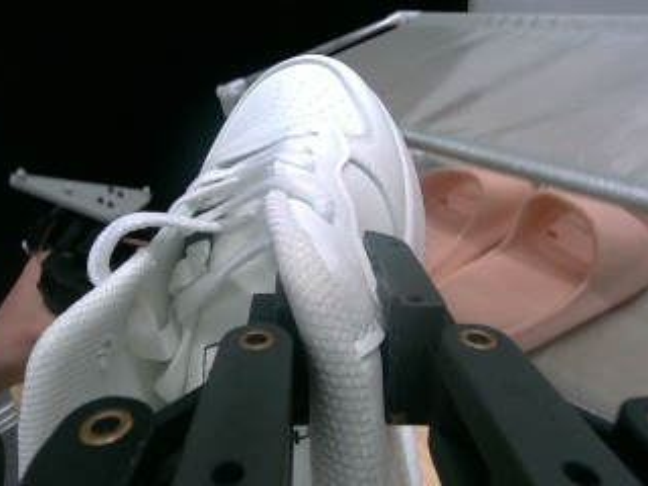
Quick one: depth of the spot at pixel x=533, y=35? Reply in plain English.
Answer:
Close to 39.6 cm.
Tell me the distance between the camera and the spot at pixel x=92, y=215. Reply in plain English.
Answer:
Roughly 29.0 cm from the viewpoint.
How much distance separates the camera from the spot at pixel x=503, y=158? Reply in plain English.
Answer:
Roughly 23.6 cm from the viewpoint.
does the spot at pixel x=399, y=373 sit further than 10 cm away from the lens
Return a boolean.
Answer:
false
